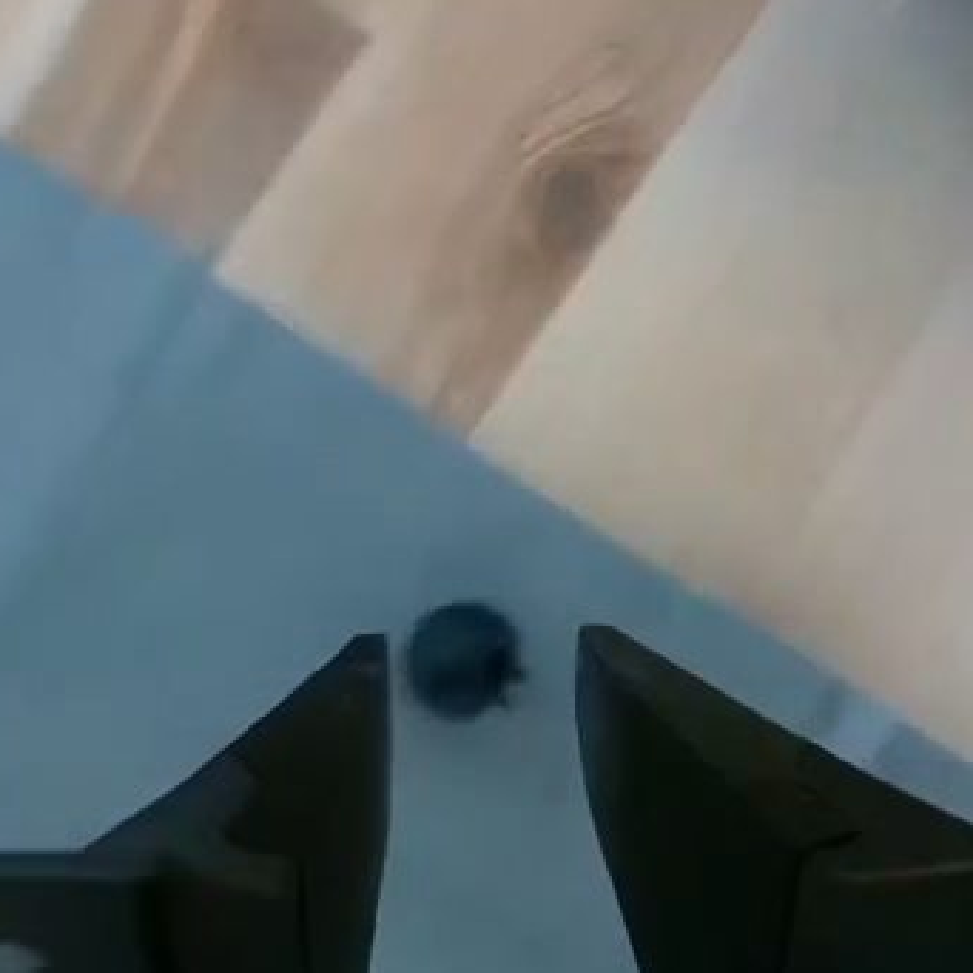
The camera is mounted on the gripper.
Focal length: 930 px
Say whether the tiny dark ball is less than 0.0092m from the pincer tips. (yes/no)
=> no
